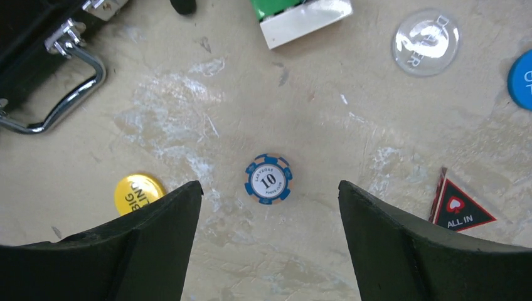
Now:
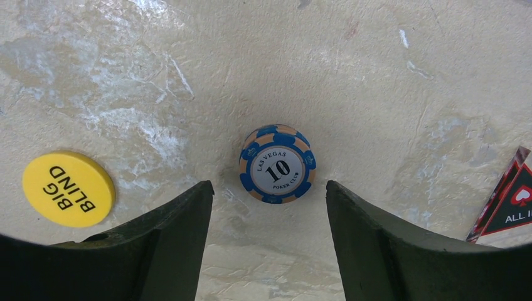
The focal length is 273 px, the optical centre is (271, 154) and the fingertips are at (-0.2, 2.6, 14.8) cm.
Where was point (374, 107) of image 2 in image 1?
[332, 141]
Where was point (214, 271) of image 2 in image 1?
[229, 267]
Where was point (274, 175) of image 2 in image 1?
[266, 184]
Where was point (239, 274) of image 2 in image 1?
[247, 270]
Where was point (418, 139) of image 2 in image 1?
[366, 163]
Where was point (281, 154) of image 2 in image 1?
[269, 170]
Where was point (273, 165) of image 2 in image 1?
[265, 177]
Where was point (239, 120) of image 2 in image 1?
[246, 151]
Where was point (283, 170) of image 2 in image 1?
[271, 180]
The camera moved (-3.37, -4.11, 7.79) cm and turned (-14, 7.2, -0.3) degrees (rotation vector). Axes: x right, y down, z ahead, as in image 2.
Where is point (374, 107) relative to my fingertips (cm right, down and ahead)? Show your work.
Match in image 1: (332, 141)
Lens distortion: small
Without the rotation = (332, 141) rotated by (14, -7.2, 0.3) degrees = (299, 73)
Parallax in x = 299 − 374 = -75 px
Pixels from centre = 299 − 271 = 28 px
Depth = (focal length × move right − pixels from centre × move ahead) ÷ parallax = (273 × (-3.37) − 28 × 7.79) ÷ (-75) = (-920.01 − 218.12) ÷ (-75) = -1138.13 ÷ (-75) = 15.2 cm
Right of the camera = (x − centre x) × depth ÷ focal length = (374 − 271) × 15.2 ÷ 273 = 5.7 cm
Down from the camera = (y − centre y) × depth ÷ focal length = (107 − 154) × 15.2 ÷ 273 = -2.6 cm
Offset = (right, down, depth) − fingertips = (5.7, -2.6, 15.2) − (-0.2, 2.6, 14.8) = (5.9, -5.2, 0.4) cm
If I closed now, would that point be between the fingertips? no
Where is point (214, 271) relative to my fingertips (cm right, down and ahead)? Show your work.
Match in image 1: (229, 267)
Lens distortion: small
Without the rotation = (229, 267) rotated by (14, -7.2, 0.3) degrees = (197, 196)
Parallax in y = 196 − 271 = -75 px
Pixels from centre = 196 − 154 = 42 px
Depth = (focal length × move down − pixels from centre × move ahead) ÷ parallax = (273 × (-4.11) − 42 × 7.79) ÷ (-75) = (-1122.03 − 327.18) ÷ (-75) = -1449.21 ÷ (-75) = 19.3 cm
Right of the camera = (x − centre x) × depth ÷ focal length = (214 − 271) × 19.3 ÷ 273 = -4.0 cm
Down from the camera = (y − centre y) × depth ÷ focal length = (271 − 154) × 19.3 ÷ 273 = 8.3 cm
Offset = (right, down, depth) − fingertips = (-4.0, 8.3, 19.3) − (-0.2, 2.6, 14.8) = (-3.8, 5.7, 4.5) cm
If I closed now, would that point be between the fingertips? no
